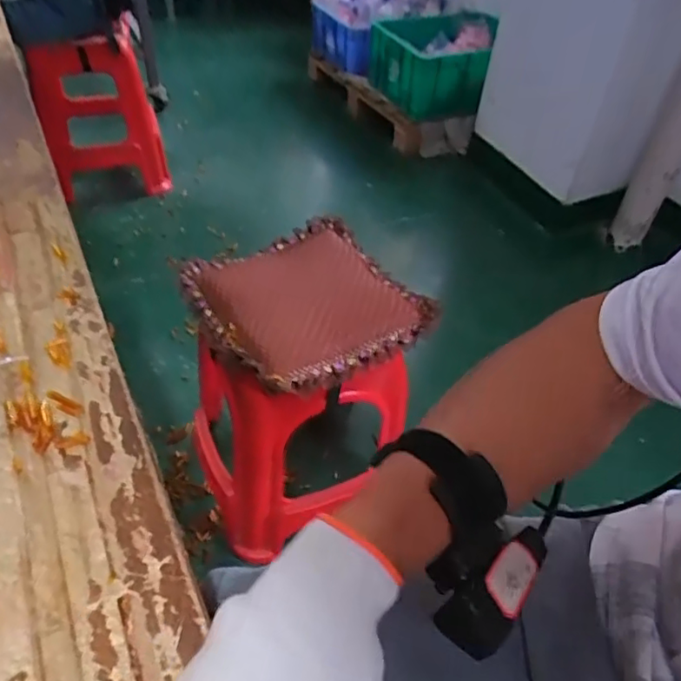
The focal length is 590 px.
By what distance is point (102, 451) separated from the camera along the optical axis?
17.14 inches

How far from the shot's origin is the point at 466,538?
295 mm

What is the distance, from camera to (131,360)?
154.3cm

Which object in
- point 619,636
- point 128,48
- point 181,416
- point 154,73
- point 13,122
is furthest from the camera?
point 154,73

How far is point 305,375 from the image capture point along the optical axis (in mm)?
855

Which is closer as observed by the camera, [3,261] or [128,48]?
[3,261]

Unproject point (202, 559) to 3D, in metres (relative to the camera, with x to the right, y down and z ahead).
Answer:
(-0.269, 0.429, 1.155)

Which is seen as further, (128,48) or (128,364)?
(128,48)

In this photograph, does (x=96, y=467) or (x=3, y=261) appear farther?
(x=3, y=261)

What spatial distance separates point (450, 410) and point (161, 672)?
0.734 ft

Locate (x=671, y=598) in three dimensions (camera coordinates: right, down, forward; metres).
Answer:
(0.205, 0.160, 0.366)

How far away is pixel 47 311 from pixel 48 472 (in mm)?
177

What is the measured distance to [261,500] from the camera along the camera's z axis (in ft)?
3.570

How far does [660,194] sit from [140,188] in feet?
6.436

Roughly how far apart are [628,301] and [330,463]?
3.602 feet

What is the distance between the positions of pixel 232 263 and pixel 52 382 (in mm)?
574

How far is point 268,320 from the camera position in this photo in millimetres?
1056

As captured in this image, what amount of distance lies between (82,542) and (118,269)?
5.065 ft

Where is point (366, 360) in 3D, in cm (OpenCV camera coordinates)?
(4.2, 3.1, 92.7)

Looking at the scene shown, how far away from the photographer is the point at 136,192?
2133 millimetres

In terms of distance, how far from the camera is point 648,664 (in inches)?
13.30

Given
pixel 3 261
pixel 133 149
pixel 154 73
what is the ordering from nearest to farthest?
pixel 3 261 < pixel 133 149 < pixel 154 73

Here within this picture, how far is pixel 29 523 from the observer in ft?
1.286
